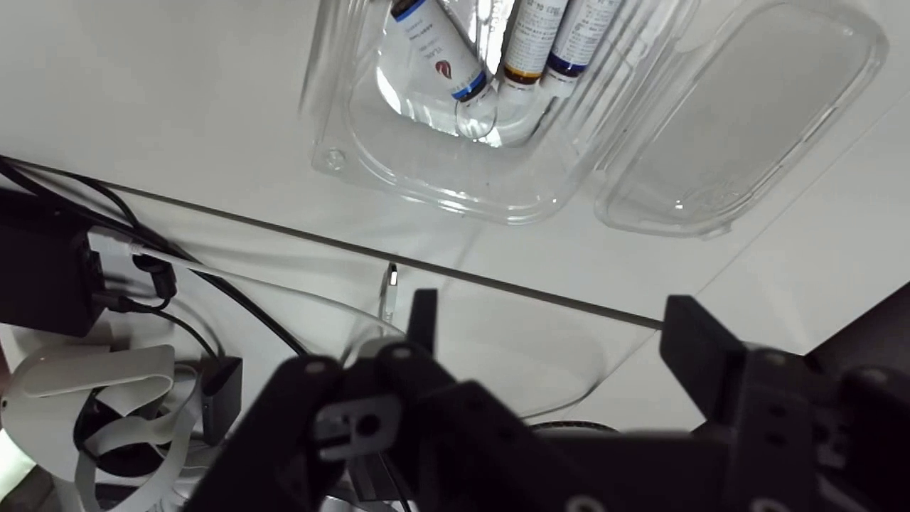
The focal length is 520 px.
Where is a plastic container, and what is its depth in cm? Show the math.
Pixel: (455, 174)
Edge pixels: (315, 118), (834, 118)
Span in the image = 834 - 315 = 519 px
Real span ≈ 35.6 cm
Distance from the camera = focal length × real span / span in the image = 520 × 35.6 / 519 = 35.7 cm
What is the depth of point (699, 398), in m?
0.140
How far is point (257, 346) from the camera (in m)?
0.525
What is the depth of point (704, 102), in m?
0.349
